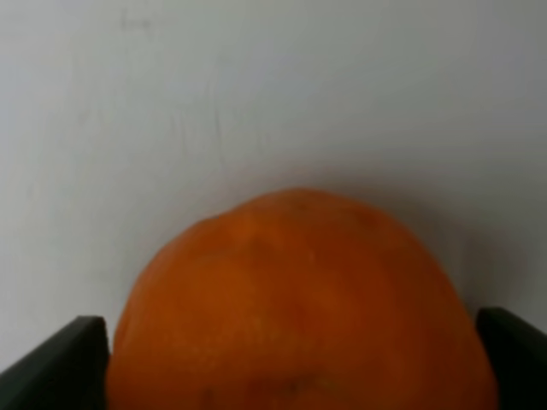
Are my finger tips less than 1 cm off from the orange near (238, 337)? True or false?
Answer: False.
